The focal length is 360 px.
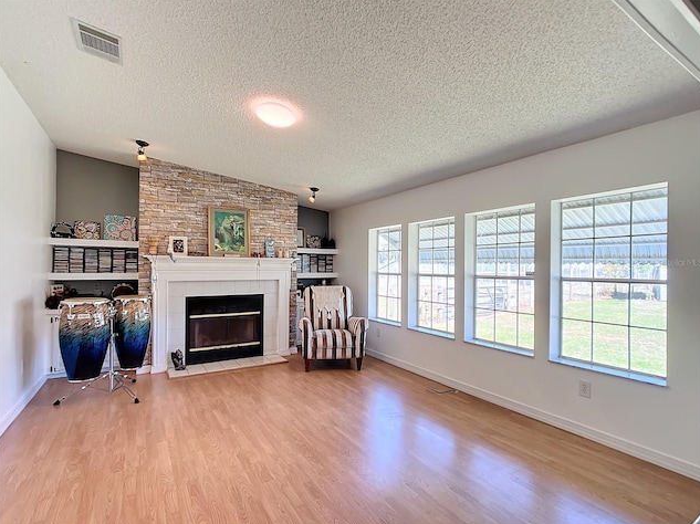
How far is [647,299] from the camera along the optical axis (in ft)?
8.68

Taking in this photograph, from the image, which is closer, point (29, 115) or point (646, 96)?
point (646, 96)

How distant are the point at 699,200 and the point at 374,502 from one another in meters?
2.76

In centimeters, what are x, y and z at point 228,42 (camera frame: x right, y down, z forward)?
(-75, -135, 220)

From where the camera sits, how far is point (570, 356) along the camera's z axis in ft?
10.2

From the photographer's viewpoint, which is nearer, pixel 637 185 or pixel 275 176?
pixel 637 185

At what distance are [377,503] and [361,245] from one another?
4019 millimetres

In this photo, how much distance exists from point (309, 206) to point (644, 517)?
5586mm

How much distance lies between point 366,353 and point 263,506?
143 inches

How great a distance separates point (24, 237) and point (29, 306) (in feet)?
2.44

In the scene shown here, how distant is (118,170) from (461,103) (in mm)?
4822

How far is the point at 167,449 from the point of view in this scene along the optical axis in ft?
8.65

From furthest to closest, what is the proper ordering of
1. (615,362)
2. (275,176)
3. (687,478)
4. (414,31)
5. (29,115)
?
(275,176) → (29,115) → (615,362) → (687,478) → (414,31)

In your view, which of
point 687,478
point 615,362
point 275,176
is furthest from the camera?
point 275,176

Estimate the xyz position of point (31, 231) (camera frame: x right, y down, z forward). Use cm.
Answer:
(-323, -31, 364)

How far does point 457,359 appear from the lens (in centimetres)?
399

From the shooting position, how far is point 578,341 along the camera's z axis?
3053 millimetres

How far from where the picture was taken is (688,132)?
2336 millimetres

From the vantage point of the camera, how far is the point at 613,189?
272cm

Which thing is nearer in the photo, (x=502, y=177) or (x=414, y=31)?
(x=414, y=31)

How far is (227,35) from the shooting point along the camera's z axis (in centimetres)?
214

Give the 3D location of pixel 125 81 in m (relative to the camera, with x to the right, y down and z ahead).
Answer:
(-1.75, -1.41, 2.80)

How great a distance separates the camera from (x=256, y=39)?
2.14 meters
